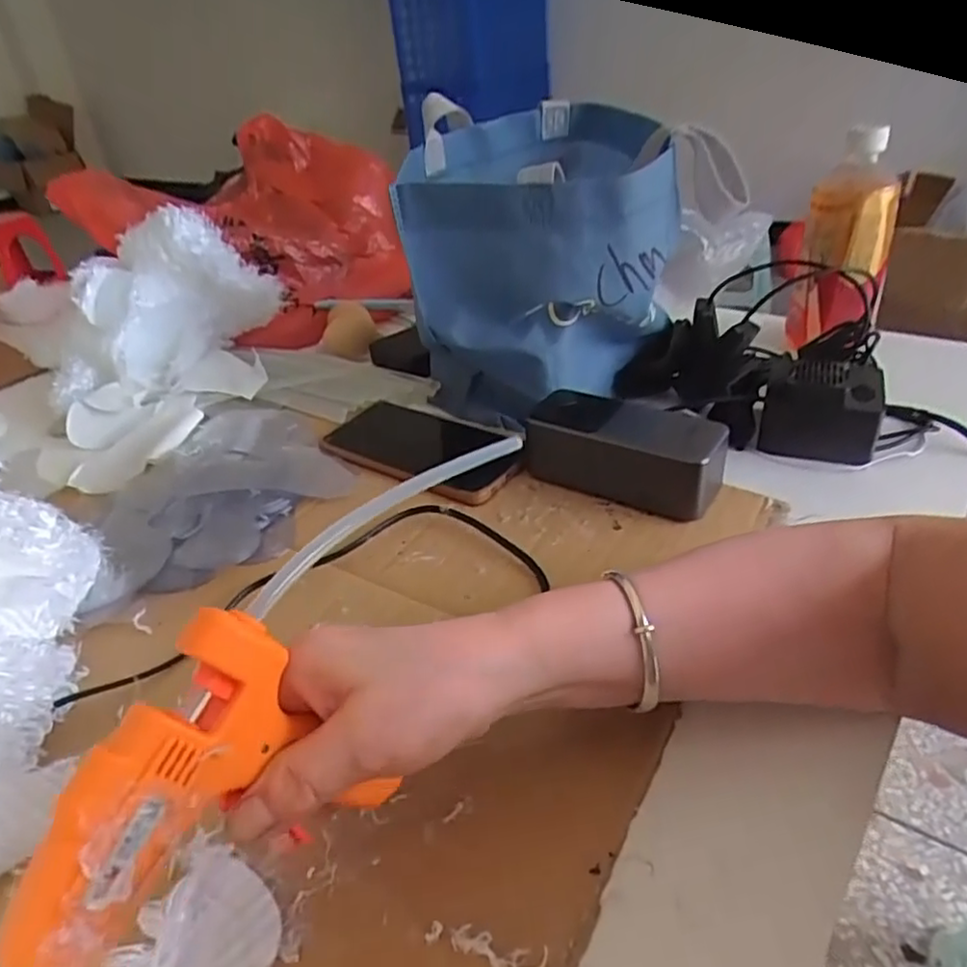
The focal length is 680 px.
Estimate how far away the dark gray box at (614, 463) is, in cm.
46.6
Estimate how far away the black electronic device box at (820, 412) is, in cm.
49.3
